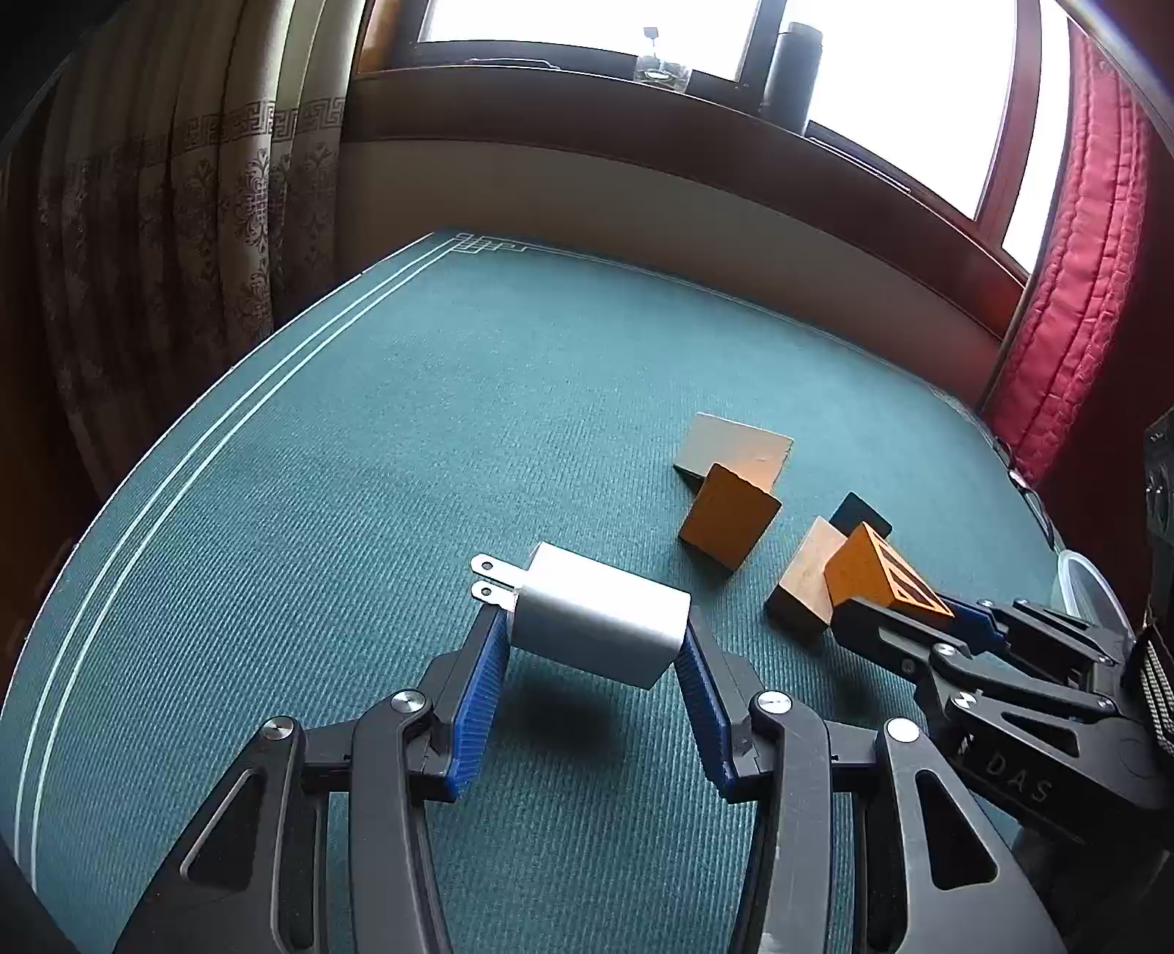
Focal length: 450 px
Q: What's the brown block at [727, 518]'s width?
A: 1.2 inches
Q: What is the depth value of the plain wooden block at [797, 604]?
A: 6.3 inches
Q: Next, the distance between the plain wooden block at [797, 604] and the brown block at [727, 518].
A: 1.8 inches
